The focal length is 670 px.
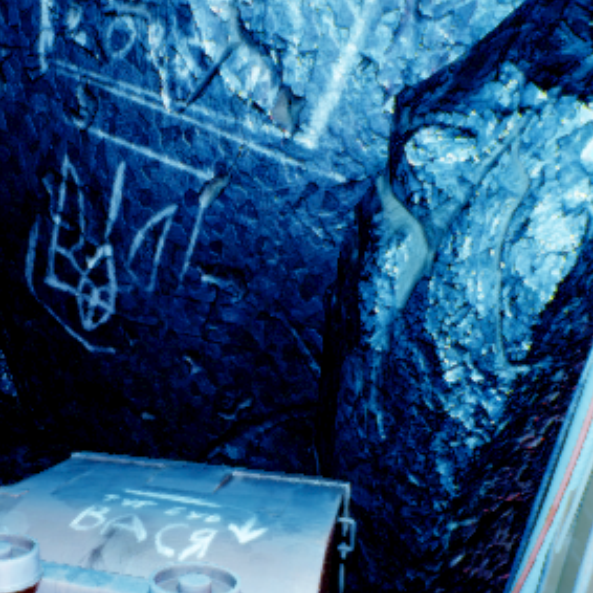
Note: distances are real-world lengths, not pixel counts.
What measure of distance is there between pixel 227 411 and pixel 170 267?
862mm

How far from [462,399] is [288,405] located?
111 cm

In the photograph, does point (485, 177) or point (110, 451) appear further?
point (110, 451)

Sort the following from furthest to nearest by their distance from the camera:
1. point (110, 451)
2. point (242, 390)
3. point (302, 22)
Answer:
point (110, 451) > point (242, 390) > point (302, 22)

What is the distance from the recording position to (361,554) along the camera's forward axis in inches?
115

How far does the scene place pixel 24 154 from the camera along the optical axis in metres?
3.14

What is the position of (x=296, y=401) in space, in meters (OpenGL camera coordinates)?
(-0.01, -0.55, -3.42)

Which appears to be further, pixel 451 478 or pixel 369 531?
pixel 369 531

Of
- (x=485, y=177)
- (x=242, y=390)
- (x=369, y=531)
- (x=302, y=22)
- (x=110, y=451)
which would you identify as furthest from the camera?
(x=110, y=451)

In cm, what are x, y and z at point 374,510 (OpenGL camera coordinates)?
(31, -91, -283)

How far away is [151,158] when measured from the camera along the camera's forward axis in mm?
3021

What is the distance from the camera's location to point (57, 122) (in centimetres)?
304

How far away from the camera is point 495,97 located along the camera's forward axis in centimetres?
251

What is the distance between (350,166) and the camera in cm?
286

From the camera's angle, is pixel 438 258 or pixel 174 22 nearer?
pixel 438 258

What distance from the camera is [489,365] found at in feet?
8.21

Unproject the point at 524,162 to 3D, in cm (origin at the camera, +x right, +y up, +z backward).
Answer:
(70, 40, -244)

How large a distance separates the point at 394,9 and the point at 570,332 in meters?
1.25

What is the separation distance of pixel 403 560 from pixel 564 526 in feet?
3.33

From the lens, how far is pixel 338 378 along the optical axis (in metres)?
2.97

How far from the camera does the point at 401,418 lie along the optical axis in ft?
8.84

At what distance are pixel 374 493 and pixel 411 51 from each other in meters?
1.68

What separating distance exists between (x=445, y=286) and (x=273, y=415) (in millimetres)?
1320
